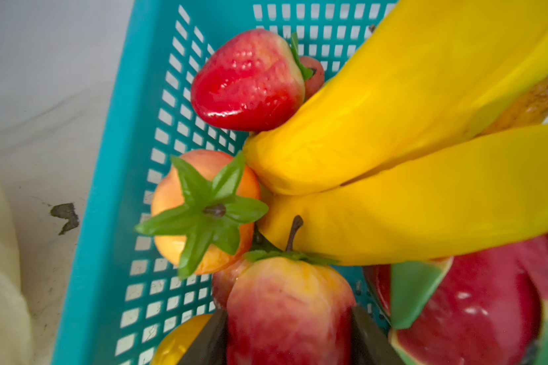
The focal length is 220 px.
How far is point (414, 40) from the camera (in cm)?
6.4
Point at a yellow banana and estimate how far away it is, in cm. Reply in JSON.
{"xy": [497, 189], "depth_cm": 6.3}
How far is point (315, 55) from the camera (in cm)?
18.9
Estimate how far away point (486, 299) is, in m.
0.094
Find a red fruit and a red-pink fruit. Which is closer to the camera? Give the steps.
Red fruit: pixel (248, 86), depth ≈ 13.1 cm
Red-pink fruit: pixel (292, 301), depth ≈ 7.9 cm
Compare the depths: 7.9 < 13.1
Closer: red-pink fruit
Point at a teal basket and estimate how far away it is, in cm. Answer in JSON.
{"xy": [129, 299], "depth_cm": 10.1}
